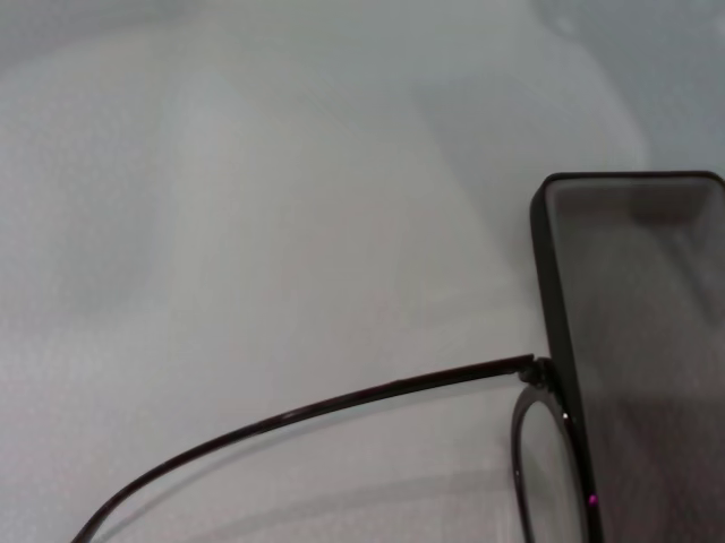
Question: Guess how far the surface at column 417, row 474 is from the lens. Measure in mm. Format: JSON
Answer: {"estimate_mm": 222}

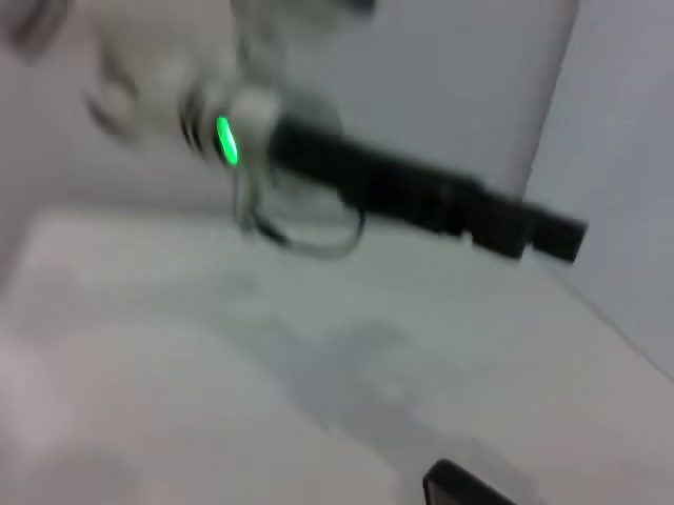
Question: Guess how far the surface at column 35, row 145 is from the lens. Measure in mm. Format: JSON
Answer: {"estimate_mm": 637}

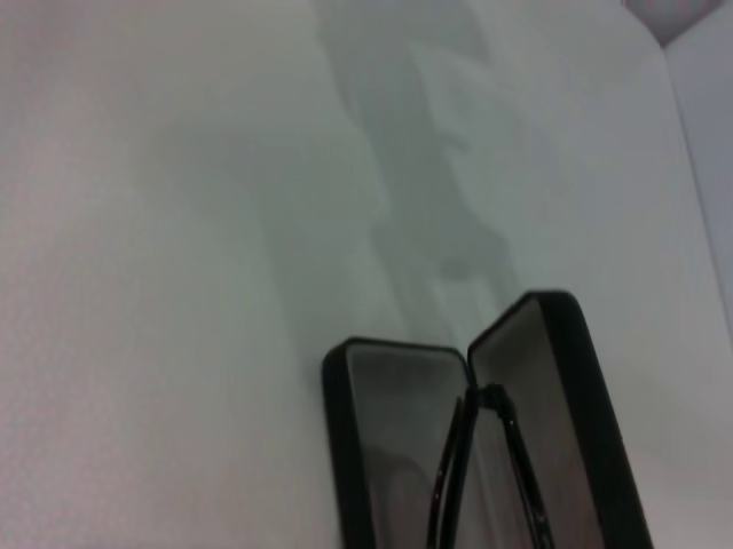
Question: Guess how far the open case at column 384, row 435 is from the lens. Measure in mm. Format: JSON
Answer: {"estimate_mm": 253}

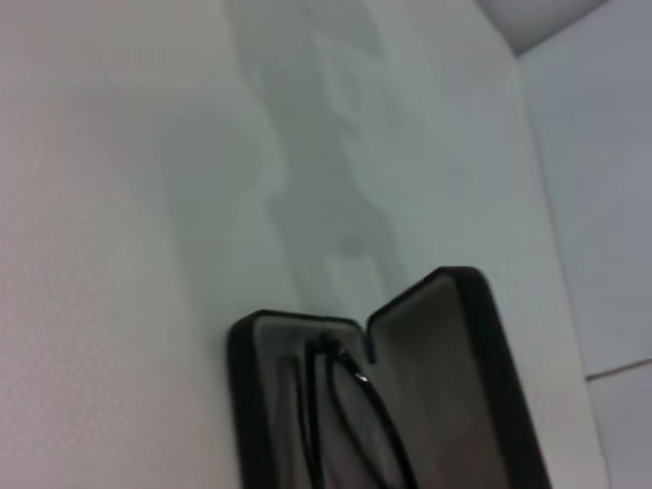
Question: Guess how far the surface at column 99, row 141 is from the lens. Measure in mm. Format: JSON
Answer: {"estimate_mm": 209}

